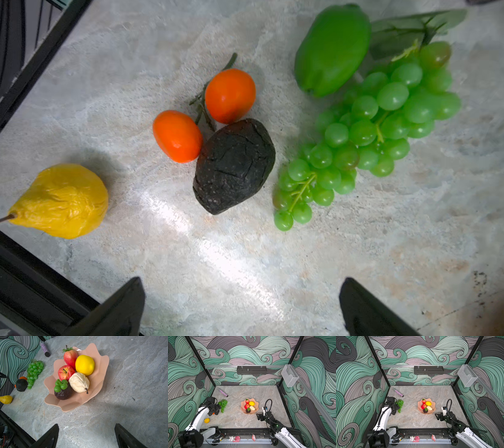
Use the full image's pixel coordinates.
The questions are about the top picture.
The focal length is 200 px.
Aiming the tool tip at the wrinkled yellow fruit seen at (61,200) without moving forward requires 131 millimeters left and 2 millimeters up.
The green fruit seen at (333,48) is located 157 millimeters from the end effector's fingertips.
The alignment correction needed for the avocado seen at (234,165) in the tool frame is 4 millimeters left and 25 millimeters up.
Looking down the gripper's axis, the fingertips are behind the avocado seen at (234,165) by 70 millimeters.
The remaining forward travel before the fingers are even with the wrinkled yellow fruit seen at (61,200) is 65 millimeters.
